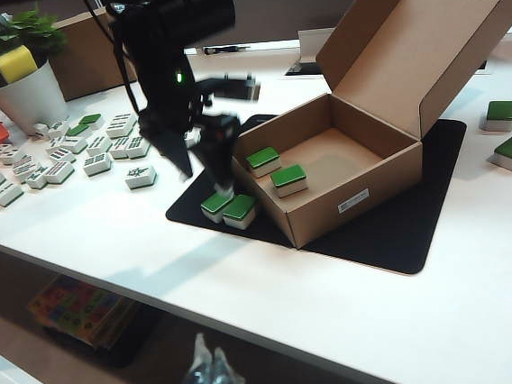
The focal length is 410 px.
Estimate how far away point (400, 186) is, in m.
0.506
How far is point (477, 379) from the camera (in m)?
0.334
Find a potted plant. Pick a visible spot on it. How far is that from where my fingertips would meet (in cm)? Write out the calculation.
Where the fingertips would meet: pixel (211, 361), depth ≈ 9.6 cm
Potted plant: pixel (32, 97), depth ≈ 92.2 cm
Forward = object depth − fingertip depth = 92.2 − 9.6 = 82.6 cm
Right of the fingertips ≈ -47.7 cm
Down from the fingertips ≈ -27.1 cm
Straight-line distance = √(forward² + right² + down²) = √(82.6² + (-47.7)² + (-27.1)²) = 99.2 cm
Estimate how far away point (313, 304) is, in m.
0.429
